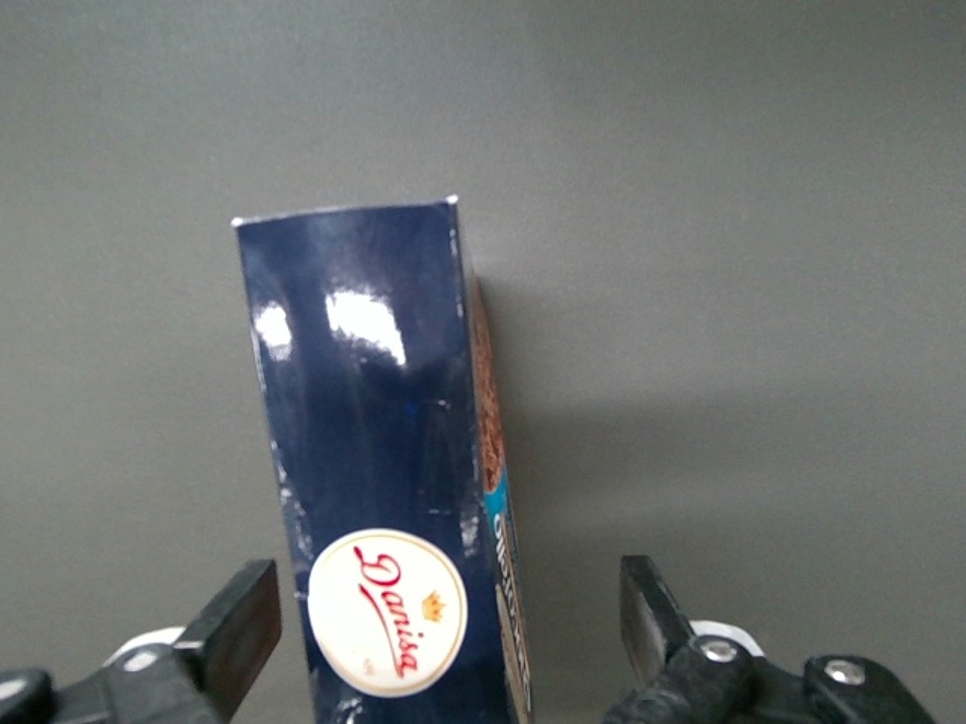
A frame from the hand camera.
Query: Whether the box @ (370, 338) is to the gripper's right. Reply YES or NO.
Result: NO
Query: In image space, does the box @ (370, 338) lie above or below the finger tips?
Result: above
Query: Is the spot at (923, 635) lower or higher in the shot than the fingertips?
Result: lower
